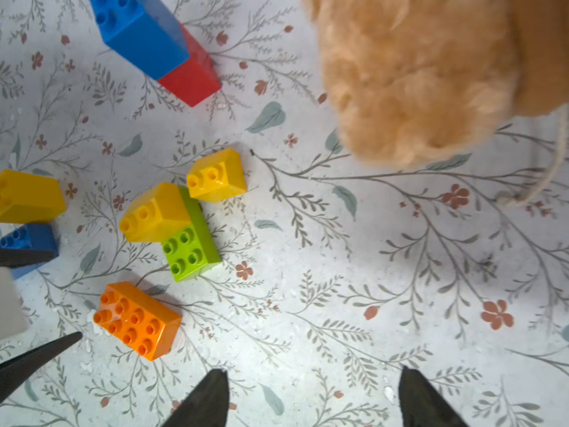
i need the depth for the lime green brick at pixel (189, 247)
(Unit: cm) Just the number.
20.2
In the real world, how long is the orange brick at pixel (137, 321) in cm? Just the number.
6.9
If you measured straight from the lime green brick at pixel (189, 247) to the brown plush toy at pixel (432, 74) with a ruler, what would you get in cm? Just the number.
18.5
